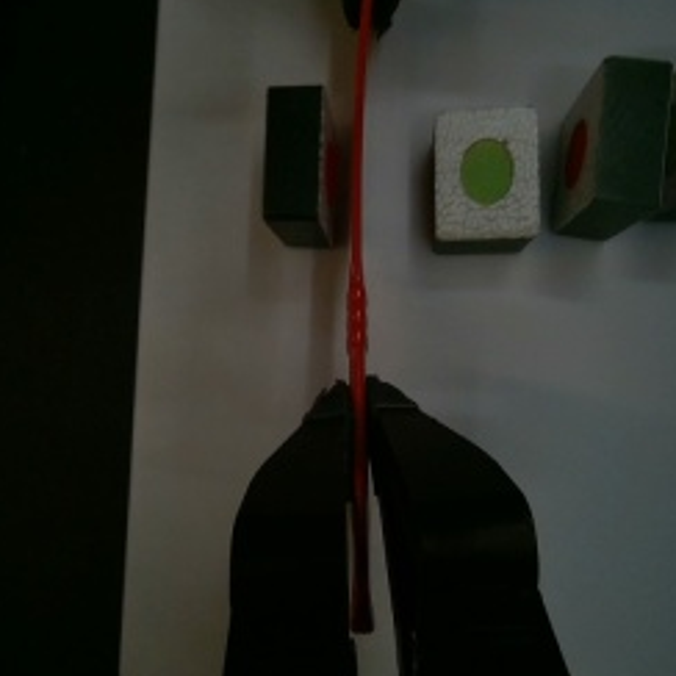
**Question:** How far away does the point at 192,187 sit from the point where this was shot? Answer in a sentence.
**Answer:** The estimated depth of the point at 192,187 from the camera is 17cm.

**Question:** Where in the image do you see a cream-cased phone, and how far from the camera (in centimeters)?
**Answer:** I don't see the cream-cased phone anywhere in the frame.

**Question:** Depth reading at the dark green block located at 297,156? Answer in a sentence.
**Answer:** In camera coordinates, the dark green block located at 297,156 has a depth of 13cm.

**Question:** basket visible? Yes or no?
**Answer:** No.

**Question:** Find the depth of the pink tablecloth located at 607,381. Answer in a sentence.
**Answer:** This image doesn't seem to have a pink tablecloth in it.

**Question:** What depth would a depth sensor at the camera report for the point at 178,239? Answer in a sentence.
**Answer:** The point at 178,239 sits 17cm from the camera.

